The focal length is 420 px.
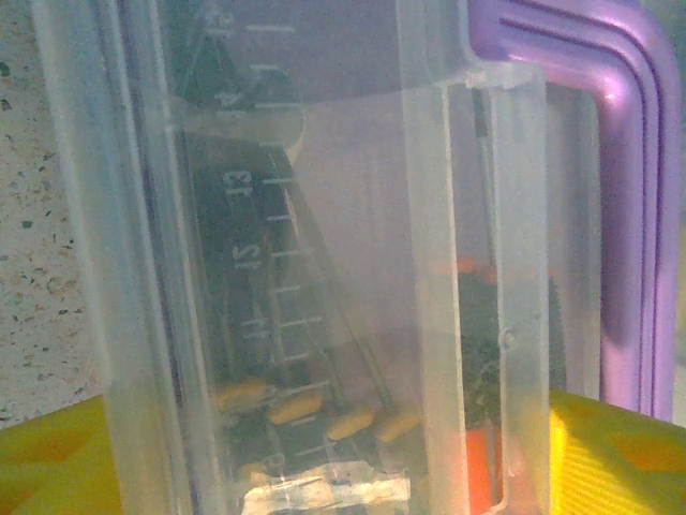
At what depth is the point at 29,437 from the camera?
0.070 m

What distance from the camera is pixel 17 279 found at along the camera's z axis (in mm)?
144

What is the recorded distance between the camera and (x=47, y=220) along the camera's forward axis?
0.485 ft

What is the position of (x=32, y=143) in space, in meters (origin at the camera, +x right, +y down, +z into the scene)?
(-0.108, -0.040, 0.144)

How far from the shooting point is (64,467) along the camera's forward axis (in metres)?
0.061

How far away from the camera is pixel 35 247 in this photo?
5.77 inches

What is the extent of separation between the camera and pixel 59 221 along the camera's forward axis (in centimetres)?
15.0

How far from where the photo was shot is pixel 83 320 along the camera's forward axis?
0.156 metres

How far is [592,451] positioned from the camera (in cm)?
6.8

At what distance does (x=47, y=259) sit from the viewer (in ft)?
0.487
